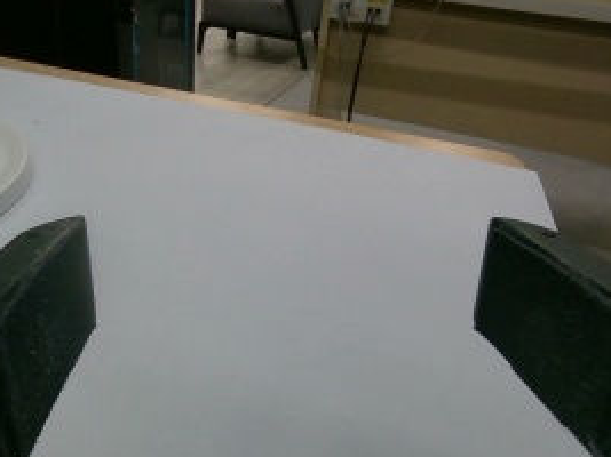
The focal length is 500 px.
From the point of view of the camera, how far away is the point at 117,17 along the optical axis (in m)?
1.440

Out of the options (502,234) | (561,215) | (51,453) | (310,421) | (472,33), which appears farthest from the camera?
(561,215)

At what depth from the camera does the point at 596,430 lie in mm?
79

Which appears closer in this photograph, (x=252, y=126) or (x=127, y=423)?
(x=127, y=423)

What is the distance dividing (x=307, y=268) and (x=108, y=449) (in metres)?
0.127

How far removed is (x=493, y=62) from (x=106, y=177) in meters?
1.312

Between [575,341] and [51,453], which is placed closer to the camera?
[575,341]

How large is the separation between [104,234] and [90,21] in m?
1.434

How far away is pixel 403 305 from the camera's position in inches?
9.29

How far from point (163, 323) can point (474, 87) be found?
1396 millimetres

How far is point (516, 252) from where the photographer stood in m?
0.095

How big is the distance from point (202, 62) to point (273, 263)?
315.7 centimetres

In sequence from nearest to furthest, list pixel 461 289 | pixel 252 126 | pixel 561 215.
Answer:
pixel 461 289 < pixel 252 126 < pixel 561 215

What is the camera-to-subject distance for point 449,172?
0.372 m

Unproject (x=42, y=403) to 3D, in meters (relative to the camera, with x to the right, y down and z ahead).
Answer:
(-0.041, 0.028, 0.074)

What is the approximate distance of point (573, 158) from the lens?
2479 millimetres

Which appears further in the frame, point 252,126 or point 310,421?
point 252,126

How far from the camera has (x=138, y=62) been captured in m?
1.666

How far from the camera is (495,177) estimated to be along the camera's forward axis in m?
0.377

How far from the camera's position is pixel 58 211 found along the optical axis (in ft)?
0.873

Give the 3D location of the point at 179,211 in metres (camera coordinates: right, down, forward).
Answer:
(-0.073, -0.010, 0.282)

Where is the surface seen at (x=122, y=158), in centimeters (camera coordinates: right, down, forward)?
(-12.6, -4.8, 33.0)

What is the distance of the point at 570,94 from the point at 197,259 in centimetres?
139.6
